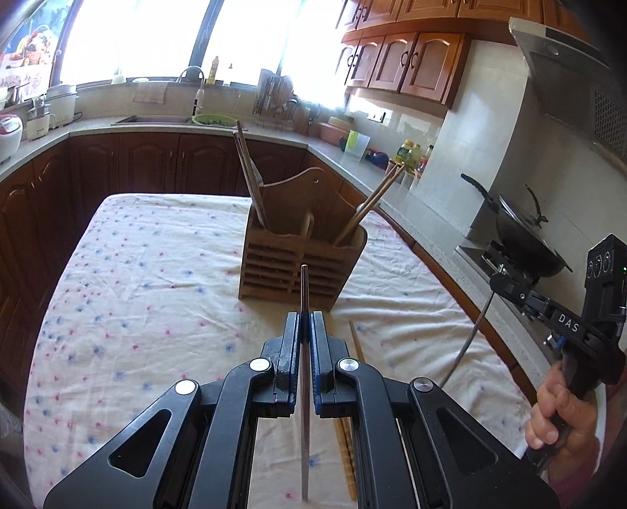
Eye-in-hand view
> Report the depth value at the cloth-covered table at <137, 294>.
0.272 m
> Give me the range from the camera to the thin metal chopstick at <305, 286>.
0.143 m
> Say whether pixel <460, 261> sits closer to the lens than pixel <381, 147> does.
yes
